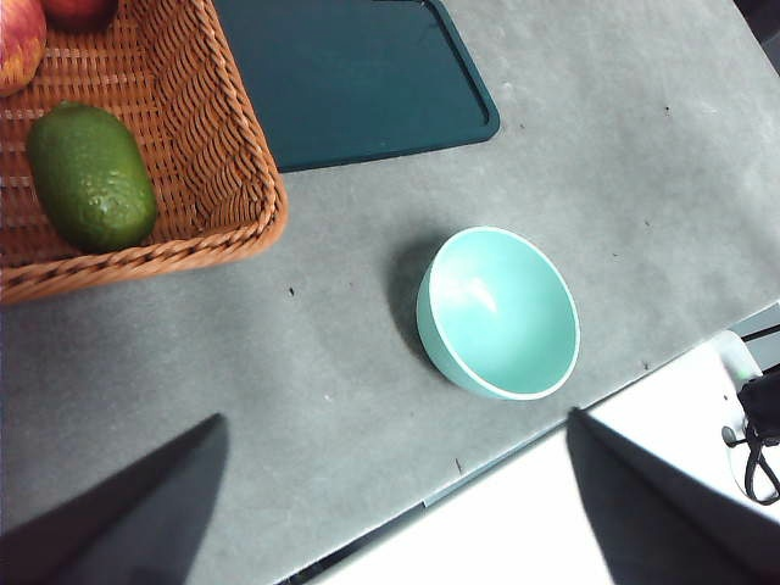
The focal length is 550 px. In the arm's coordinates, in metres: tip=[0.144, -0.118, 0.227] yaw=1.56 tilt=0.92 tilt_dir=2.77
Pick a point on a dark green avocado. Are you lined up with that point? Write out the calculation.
Dark green avocado: at (92, 177)
Spot straight below the gripper: (234, 519)
Offset right in the picture: about -0.098 m
Offset up in the picture: about 0.142 m
Picture right, in the arm's axes = (cos(yaw), sin(yaw)) = (cos(1.56), sin(1.56)) = (0.011, 1.000)
Picture up, in the arm's axes = (-sin(yaw), cos(yaw)) = (-1.000, 0.011)
Move = offset right * picture right + offset up * picture up = -0.098 * (0.011, 1.000) + 0.142 * (-1.000, 0.011) = (-0.143, -0.096) m
Target = tip + move = (0.144, -0.118) + (-0.143, -0.096) = (0.001, -0.214) m
Distance to move = sqrt((-0.143)^2 + (-0.096)^2) = 0.172 m
Lined up (within 0.02 m)? 0.172 >= 0.02, so no
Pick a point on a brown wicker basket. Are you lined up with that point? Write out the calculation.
Brown wicker basket: at (233, 134)
Spot straight below the gripper: (234, 519)
Offset right in the picture: about -0.038 m
Offset up in the picture: about 0.199 m
Picture right, in the arm's axes = (cos(yaw), sin(yaw)) = (cos(1.56), sin(1.56)) = (0.011, 1.000)
Picture up, in the arm's axes = (-sin(yaw), cos(yaw)) = (-1.000, 0.011)
Move = offset right * picture right + offset up * picture up = -0.038 * (0.011, 1.000) + 0.199 * (-1.000, 0.011) = (-0.199, -0.036) m
Target = tip + move = (0.144, -0.118) + (-0.199, -0.036) = (-0.055, -0.154) m
Distance to move = sqrt((-0.199)^2 + (-0.036)^2) = 0.202 m
Lined up (within 0.02 m)? 0.202 >= 0.02, so no
